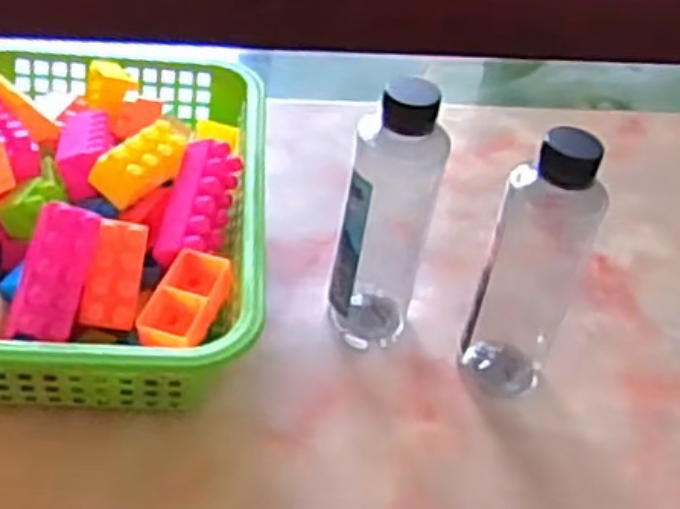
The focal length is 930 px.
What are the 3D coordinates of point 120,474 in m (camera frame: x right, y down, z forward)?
(-0.117, 0.117, 0.505)

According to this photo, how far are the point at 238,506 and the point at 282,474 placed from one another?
3.1cm

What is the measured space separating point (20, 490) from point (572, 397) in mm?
327

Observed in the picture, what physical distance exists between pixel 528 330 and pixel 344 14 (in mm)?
793

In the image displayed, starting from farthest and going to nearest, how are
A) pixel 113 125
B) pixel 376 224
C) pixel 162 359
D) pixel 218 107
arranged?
pixel 218 107 → pixel 113 125 → pixel 376 224 → pixel 162 359

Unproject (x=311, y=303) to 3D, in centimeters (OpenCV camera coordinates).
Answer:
(-1.9, 3.1, 61.7)

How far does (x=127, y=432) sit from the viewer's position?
0.52 meters

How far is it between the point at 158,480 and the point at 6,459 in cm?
8.2

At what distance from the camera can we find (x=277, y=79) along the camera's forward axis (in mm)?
865

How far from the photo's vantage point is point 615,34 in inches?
51.91

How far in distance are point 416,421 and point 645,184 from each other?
1.120 ft

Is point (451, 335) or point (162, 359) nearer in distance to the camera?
point (162, 359)

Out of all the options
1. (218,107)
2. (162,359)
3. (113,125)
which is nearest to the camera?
(162,359)

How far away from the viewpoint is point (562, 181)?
1.608 feet

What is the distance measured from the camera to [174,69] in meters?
0.68

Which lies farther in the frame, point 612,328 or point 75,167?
point 612,328

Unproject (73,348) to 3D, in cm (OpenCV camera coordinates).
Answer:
(-13.8, 4.8, 48.5)

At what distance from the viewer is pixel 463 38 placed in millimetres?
1316

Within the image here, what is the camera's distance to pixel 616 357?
621 mm

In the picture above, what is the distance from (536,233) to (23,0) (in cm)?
93.5

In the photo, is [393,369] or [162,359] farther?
[393,369]

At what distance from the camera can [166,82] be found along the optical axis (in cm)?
68.1

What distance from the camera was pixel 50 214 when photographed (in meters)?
0.50
